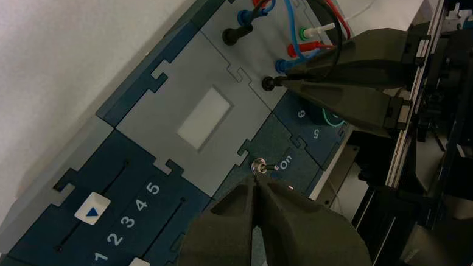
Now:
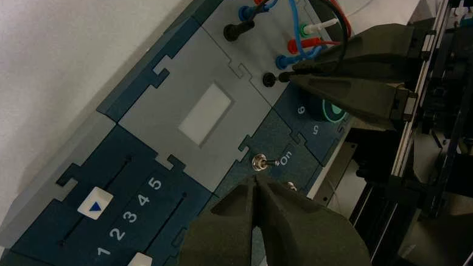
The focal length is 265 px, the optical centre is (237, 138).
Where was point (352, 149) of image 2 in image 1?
[354, 152]
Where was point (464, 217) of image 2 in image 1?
[469, 221]
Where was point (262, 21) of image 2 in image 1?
[260, 24]
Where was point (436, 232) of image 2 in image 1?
[440, 236]
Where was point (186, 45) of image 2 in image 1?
[185, 49]
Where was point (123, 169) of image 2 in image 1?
[121, 174]
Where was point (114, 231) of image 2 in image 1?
[112, 236]
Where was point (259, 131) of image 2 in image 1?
[258, 135]
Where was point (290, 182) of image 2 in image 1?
[290, 187]
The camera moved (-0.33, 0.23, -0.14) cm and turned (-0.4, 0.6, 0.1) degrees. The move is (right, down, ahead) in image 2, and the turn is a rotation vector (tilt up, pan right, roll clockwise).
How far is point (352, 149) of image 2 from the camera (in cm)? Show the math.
Match in image 1: (354, 152)
Lens distortion: small
Without the rotation = (354, 152) rotated by (0.4, -0.6, -0.1) degrees = (351, 150)
Shift in x = 351 - 352 = -1 px, too small to triangulate
Depth ≈ 61.5 cm
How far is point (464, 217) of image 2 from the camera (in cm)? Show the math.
Match in image 1: (469, 221)
Lens distortion: small
Without the rotation = (469, 221) rotated by (0.4, -0.6, -0.1) degrees = (464, 218)
Shift in y = 218 - 217 = 1 px, too small to triangulate
Depth ≈ 52.3 cm
